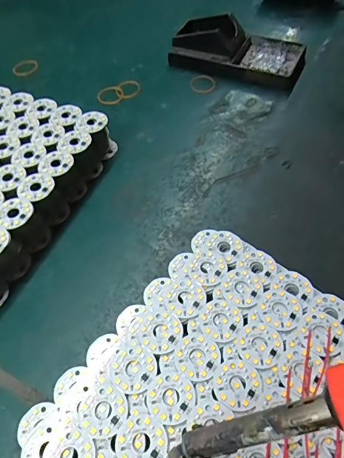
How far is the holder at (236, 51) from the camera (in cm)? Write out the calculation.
Endpoints: (174, 35), (304, 65)
Actual size ≈ 16.7 cm
Size in the image = √((304 − 174)² + (65 − 35)²) = 133 px
Focal length ≈ 360 px
Depth = focal length × actual size / size in the image = 360 × 16.7 / 133 = 45.2 cm
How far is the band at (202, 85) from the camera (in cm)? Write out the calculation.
Endpoints: (190, 84), (216, 84)
Actual size ≈ 3.2 cm
Size in the image = 216 − 190 = 26 px
Depth = focal length × actual size / size in the image = 360 × 3.2 / 26 = 44.3 cm
